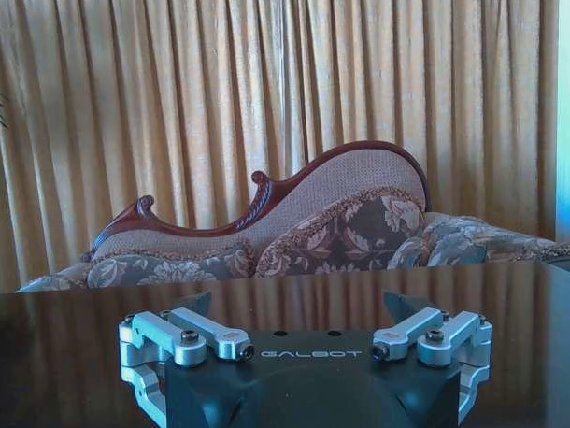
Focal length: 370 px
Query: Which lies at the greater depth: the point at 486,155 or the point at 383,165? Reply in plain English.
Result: As for the point at 486,155 and the point at 383,165, the farther away is the point at 486,155.
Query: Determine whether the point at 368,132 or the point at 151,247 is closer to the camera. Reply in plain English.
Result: Comparing the point at 368,132 and the point at 151,247, the smaller distance from the camera belongs to the point at 151,247.
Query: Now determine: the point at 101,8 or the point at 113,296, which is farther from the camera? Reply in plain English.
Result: For the point at 101,8 versus the point at 113,296, the deeper object is the point at 101,8.
